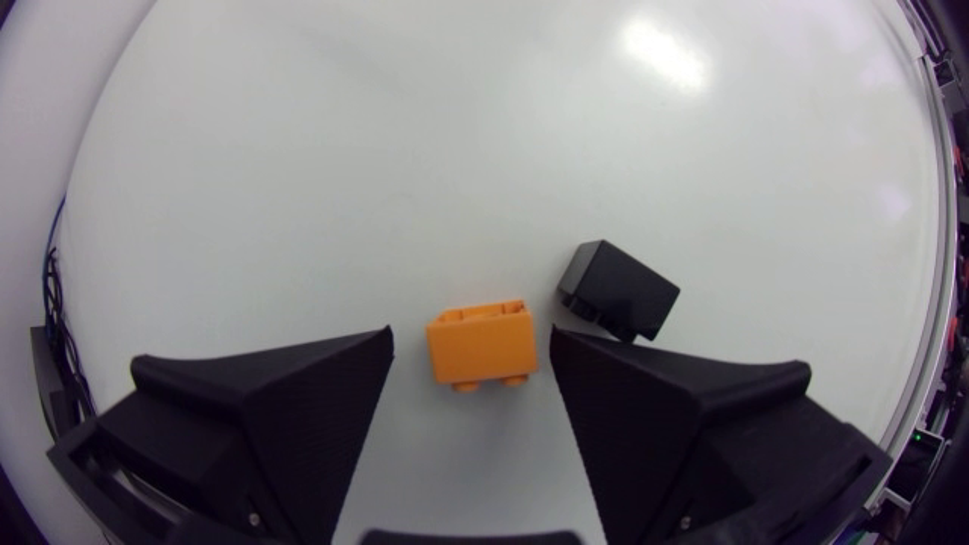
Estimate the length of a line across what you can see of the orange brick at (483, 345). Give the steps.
Physical span: about 3.2 cm
Endpoints: (428, 354), (535, 338)
Span in the image = sqrt((535 - 428)^2 + (354 - 338)^2) = 108 px
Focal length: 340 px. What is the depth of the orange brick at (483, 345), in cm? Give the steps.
Depth = focal length * physical span / span in the image = 340 * 3.2 / 108 = 10.1 cm
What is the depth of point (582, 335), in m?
0.097
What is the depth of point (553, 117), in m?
0.130
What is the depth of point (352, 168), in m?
0.137
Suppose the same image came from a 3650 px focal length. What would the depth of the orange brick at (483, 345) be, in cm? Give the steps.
Depth = focal length * physical span / span in the image = 3650 * 3.2 / 108 = 108.1 cm
